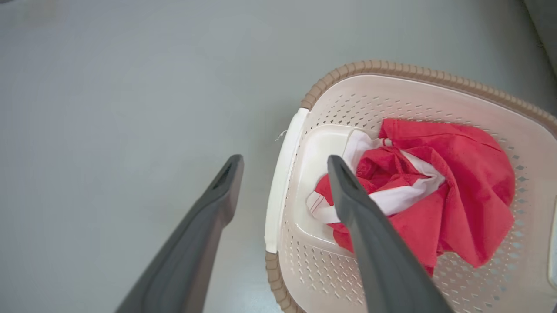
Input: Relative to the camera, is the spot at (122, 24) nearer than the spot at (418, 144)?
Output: nope
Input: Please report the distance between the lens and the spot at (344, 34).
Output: 33.3 centimetres
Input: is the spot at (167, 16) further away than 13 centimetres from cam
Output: yep
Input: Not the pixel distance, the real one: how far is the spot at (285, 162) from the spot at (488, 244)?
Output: 21.3 centimetres
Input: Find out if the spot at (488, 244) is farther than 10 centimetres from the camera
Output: yep
